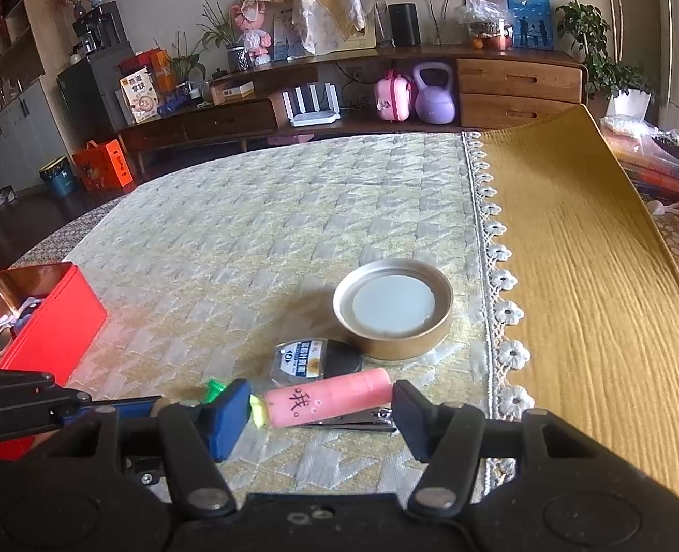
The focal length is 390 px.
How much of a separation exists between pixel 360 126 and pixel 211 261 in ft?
4.661

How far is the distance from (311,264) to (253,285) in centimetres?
5.0

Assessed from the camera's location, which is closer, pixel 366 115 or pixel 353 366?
pixel 353 366

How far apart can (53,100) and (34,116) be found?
0.332 m

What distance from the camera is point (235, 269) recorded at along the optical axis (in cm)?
33.3

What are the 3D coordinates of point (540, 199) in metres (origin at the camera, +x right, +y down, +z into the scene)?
(0.203, -0.080, 0.348)

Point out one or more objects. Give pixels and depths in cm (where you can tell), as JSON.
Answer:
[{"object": "nail clipper", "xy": [357, 419]}, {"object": "sideboard", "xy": [435, 84], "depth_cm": 141.9}, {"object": "pink tube", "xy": [329, 398]}, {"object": "red tin box", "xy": [39, 317], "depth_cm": 23.5}, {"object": "mustard cloth", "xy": [590, 307], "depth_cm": 23.2}]

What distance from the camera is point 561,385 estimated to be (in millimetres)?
192

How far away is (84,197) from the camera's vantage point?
2191 millimetres

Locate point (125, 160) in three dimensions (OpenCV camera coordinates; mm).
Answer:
(-1341, -749, 2100)

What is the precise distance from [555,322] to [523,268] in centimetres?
5.8

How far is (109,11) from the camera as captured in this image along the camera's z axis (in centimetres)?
173.7

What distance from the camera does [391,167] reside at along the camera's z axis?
0.445m

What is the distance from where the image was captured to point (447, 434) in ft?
0.260

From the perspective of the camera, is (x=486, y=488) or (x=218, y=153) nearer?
(x=486, y=488)

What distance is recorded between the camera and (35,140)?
2.328 metres

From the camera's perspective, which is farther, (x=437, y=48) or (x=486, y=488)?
(x=437, y=48)

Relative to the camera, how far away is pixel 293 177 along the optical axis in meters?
0.465
